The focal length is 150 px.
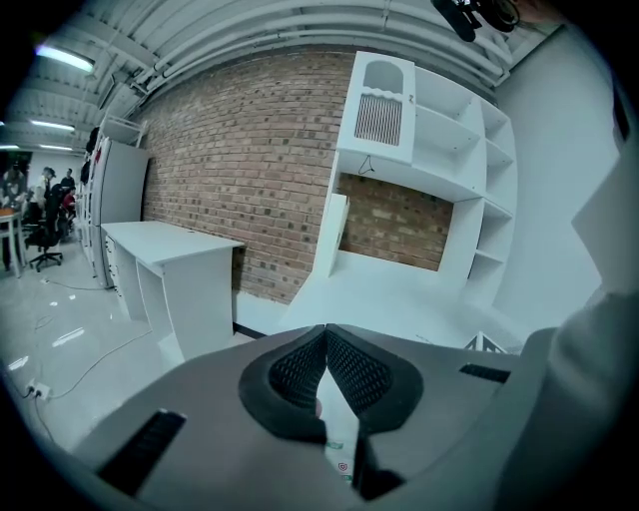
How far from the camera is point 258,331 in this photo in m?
1.061

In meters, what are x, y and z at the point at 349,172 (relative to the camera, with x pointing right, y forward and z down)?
(0.153, 0.741, -0.438)

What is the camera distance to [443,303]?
49.9cm

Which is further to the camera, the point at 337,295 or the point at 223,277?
the point at 223,277

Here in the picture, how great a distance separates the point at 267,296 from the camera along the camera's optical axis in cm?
100.6

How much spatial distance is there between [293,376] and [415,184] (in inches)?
34.26

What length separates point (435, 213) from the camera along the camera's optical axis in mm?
780

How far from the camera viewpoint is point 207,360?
0.055 meters

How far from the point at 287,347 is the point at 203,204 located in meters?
1.319

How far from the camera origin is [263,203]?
899 millimetres

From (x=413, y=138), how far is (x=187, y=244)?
1.177 metres

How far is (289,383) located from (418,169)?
716mm

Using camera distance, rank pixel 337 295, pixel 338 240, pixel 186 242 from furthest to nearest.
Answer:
pixel 186 242, pixel 338 240, pixel 337 295

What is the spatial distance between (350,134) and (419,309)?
686 mm

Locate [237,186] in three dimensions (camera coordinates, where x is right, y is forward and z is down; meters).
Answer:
(-0.572, 0.899, -0.462)

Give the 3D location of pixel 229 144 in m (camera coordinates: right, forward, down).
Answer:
(-0.666, 0.849, -0.796)

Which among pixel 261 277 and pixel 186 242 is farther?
pixel 261 277

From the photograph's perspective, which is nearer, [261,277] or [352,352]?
[352,352]

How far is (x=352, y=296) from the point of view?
45.4 cm

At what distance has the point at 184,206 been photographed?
38.43 inches

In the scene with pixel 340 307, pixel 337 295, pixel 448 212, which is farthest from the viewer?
pixel 448 212

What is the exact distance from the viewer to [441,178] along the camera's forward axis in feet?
1.597

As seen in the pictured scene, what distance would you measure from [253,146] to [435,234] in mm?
1314
